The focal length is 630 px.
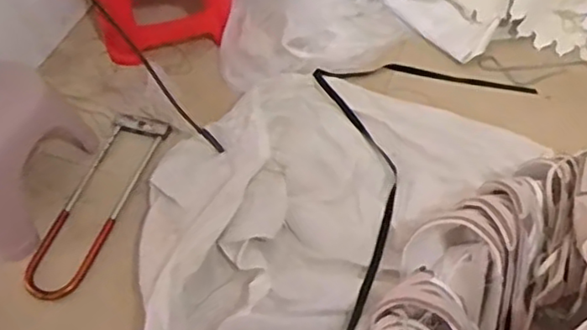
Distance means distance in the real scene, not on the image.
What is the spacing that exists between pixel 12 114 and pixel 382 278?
0.680m

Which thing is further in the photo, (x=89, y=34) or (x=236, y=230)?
(x=89, y=34)

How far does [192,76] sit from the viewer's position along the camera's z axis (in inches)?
54.46

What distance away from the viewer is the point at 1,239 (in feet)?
3.594

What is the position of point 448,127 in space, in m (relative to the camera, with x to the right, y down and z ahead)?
(0.304, -0.074, 1.218)

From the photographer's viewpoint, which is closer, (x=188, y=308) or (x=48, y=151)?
(x=188, y=308)

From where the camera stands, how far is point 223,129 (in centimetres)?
120.0

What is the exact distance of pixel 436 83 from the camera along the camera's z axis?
1.312m

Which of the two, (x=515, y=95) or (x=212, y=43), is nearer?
(x=515, y=95)

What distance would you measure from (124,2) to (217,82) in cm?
25.8

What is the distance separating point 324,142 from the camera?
1186 millimetres

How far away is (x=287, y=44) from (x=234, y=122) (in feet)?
0.824

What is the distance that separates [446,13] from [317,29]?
30.6 centimetres

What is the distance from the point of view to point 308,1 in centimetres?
138.0

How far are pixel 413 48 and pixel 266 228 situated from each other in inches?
22.39

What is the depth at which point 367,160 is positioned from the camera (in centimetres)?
115.3

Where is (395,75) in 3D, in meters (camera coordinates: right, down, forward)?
(0.217, -0.191, 1.329)

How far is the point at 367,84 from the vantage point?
1316mm

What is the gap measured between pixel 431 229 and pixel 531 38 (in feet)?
2.078

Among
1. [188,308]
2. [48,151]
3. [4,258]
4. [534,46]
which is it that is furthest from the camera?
[534,46]

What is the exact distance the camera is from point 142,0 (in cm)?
149.2

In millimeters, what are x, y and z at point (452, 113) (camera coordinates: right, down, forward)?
(317, -102, 1244)

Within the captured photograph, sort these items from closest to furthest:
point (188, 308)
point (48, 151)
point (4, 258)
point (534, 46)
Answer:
point (188, 308)
point (4, 258)
point (48, 151)
point (534, 46)
